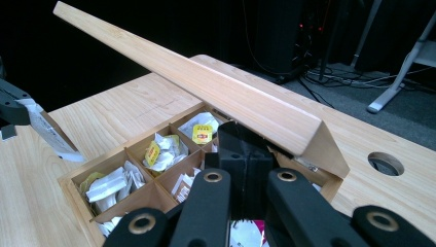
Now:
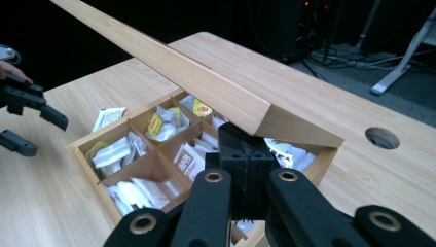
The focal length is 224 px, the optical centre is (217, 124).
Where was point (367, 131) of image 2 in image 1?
[370, 156]
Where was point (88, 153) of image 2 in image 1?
[82, 186]
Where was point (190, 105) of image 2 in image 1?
[189, 132]
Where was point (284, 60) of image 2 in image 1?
[281, 79]
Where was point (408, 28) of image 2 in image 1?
[399, 48]
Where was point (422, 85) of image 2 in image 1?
[417, 103]
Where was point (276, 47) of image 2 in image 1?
[272, 67]
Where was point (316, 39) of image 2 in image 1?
[311, 59]
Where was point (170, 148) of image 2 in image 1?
[168, 179]
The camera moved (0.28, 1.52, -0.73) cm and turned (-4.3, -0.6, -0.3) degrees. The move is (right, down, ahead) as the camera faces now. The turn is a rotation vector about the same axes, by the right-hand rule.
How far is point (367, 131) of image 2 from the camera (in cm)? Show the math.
In image 1: (370, 156)
Lens distortion: small
Without the rotation = (370, 156) rotated by (4.3, 0.6, 0.3) degrees = (372, 140)
Shift in y = 140 - 131 = 9 px, too small to triangulate
Estimated depth ≈ 37.9 cm
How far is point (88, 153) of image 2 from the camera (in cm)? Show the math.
In image 1: (82, 186)
Lens distortion: small
Without the rotation = (82, 186) rotated by (4.3, 0.6, 0.3) degrees = (87, 167)
Shift in y = 167 - 153 = 14 px
Pixels from centre = 167 - 124 = 43 px
Depth = (focal length · move down - pixels from centre · move ahead) / shift = (224 · 1.52 - 43 · (-0.73)) / 14 = (340.48 - (-31.39)) / 14 = 371.87 / 14 = 26.6 cm
